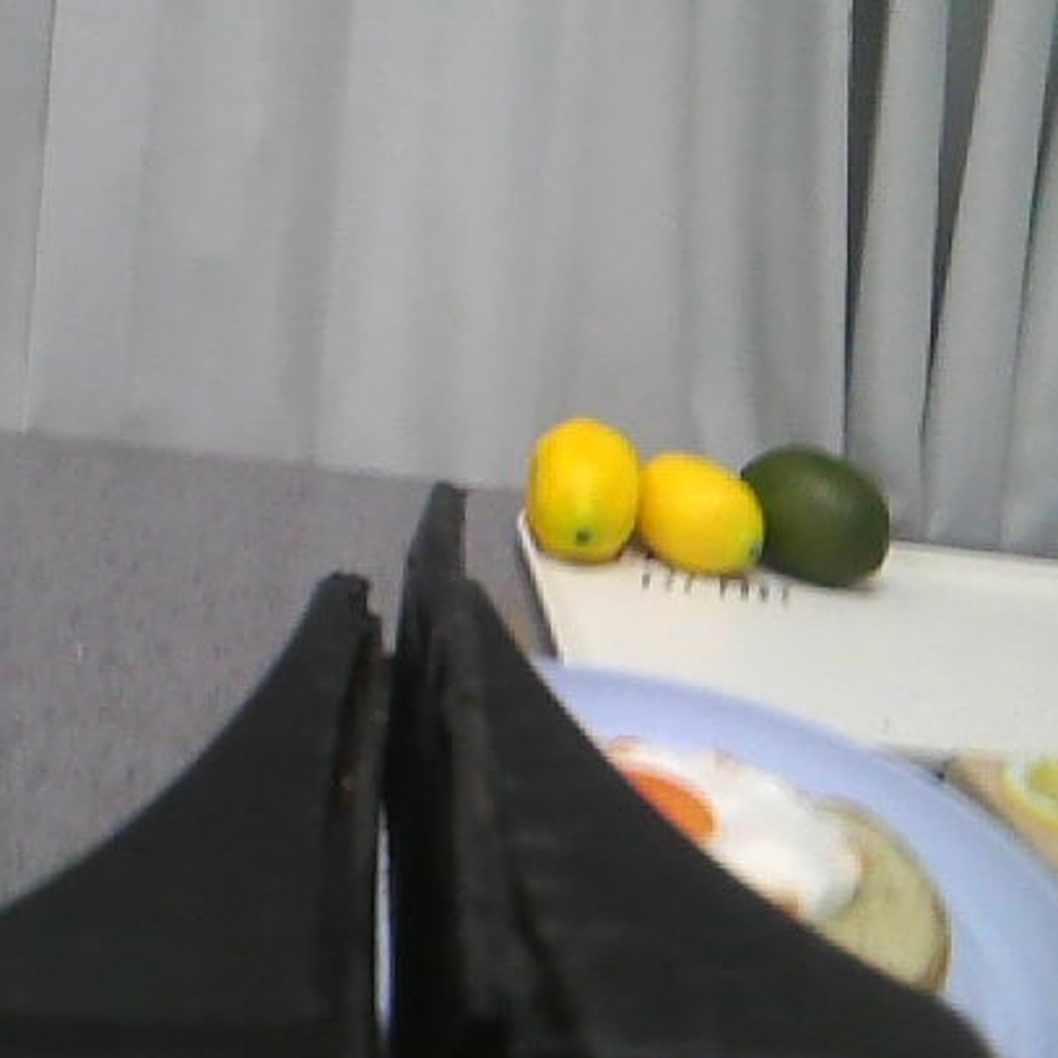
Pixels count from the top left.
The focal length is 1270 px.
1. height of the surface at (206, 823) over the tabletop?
173 millimetres
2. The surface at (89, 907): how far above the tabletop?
174 millimetres
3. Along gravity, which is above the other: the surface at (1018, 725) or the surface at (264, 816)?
the surface at (264, 816)
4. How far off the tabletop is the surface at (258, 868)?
174 millimetres
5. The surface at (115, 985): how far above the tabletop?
176 millimetres
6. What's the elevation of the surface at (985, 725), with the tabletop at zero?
0 millimetres
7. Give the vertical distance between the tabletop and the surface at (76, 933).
174 millimetres
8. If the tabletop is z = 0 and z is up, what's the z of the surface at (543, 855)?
175 millimetres
